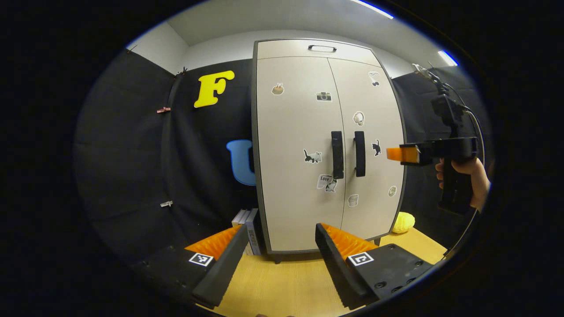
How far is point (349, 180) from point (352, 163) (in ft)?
0.195

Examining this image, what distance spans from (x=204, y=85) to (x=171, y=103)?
0.294m

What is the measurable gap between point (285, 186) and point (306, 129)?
7.86 inches

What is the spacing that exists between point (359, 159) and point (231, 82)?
929mm

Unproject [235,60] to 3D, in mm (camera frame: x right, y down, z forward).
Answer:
(-341, -855, 765)

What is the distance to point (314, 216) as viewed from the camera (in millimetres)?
418

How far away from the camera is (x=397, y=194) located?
0.380 meters

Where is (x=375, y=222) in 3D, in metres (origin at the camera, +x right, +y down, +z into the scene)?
(0.352, 0.261, 0.392)

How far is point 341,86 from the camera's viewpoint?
37.4 centimetres

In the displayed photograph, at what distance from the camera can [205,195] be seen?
83.0 centimetres

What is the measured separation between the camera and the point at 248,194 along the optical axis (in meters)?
0.840

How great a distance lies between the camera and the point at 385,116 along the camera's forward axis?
1.200 ft

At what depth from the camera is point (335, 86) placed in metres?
0.376

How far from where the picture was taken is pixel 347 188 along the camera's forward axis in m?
0.399

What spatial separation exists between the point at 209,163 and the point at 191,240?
73.3 centimetres

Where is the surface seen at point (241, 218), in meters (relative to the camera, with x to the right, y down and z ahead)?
(-0.182, 0.300, 0.574)

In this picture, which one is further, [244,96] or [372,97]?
[244,96]

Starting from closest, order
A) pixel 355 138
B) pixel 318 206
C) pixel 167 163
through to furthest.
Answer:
pixel 355 138 < pixel 318 206 < pixel 167 163

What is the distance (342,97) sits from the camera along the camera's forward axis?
0.378 meters

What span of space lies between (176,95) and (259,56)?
0.796 metres

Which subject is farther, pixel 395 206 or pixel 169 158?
pixel 169 158

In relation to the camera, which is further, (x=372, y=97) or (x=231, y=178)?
(x=231, y=178)

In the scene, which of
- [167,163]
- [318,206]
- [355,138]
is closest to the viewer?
[355,138]
